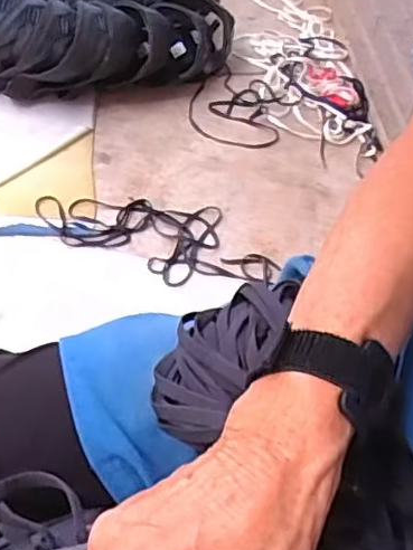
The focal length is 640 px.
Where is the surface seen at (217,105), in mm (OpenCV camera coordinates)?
(22, -334, 1237)

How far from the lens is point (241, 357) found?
0.350 meters

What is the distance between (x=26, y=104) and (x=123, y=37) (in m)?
0.232

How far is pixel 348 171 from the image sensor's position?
3.802 ft

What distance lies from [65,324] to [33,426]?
574 millimetres

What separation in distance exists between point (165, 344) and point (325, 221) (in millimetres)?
717

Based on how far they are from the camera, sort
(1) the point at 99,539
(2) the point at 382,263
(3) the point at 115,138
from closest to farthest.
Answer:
(1) the point at 99,539, (2) the point at 382,263, (3) the point at 115,138

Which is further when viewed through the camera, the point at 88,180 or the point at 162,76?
the point at 162,76

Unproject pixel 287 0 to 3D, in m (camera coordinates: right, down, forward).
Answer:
(0.203, -0.685, 1.542)

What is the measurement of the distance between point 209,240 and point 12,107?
0.493 meters

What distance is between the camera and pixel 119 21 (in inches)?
42.67

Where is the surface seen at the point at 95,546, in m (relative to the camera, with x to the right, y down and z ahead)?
(-0.042, 0.100, 0.255)

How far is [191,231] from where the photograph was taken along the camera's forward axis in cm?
101.6

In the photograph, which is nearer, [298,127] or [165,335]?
[165,335]

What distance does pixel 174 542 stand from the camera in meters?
0.243

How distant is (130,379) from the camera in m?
0.367

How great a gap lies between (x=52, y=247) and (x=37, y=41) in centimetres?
37.9

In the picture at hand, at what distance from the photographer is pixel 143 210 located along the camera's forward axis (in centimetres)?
103.1

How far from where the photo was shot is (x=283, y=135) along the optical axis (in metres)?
1.194

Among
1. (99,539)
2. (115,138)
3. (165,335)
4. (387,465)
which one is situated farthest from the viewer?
(115,138)

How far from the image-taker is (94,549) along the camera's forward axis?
255mm

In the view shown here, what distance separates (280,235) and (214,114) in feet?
1.050

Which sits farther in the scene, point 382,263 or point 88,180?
point 88,180
